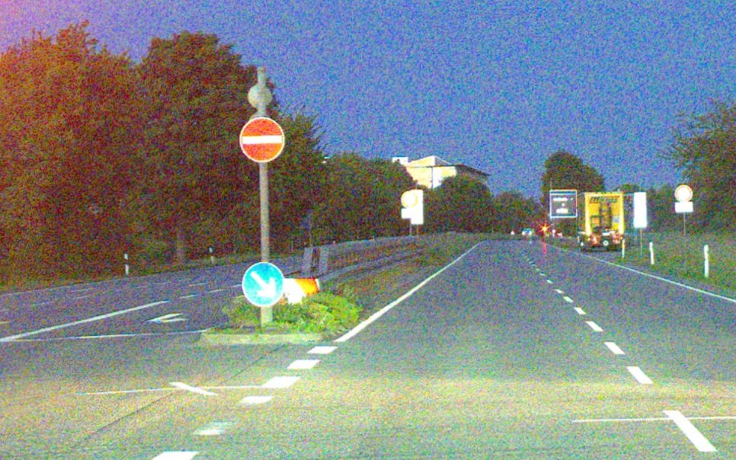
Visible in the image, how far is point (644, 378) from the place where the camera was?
86.5ft

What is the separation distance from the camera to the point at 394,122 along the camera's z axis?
35.3 m

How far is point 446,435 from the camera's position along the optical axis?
757 inches

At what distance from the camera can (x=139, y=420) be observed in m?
20.8

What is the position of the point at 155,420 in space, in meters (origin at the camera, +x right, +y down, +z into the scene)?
(-1.68, 1.50, 20.76)

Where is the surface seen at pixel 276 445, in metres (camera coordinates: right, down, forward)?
(-0.64, 1.51, 18.45)

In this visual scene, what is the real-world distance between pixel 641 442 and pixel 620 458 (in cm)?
151

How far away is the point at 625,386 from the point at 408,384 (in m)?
2.14

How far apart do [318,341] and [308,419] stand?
12668 mm

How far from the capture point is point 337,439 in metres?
19.1

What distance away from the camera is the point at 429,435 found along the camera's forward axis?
1922 cm

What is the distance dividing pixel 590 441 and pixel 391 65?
17.0 m

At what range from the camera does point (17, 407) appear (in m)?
23.0

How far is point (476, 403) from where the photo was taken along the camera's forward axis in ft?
74.4

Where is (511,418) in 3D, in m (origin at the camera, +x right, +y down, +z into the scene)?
(1.15, 1.50, 20.87)

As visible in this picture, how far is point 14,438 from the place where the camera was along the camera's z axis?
19.6 meters
